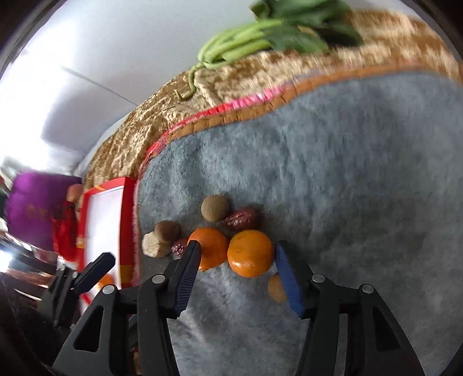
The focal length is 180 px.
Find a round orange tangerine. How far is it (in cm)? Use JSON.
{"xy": [250, 253], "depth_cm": 10.9}
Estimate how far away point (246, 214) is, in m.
0.122
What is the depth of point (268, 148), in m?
0.124
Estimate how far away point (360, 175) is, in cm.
8.7
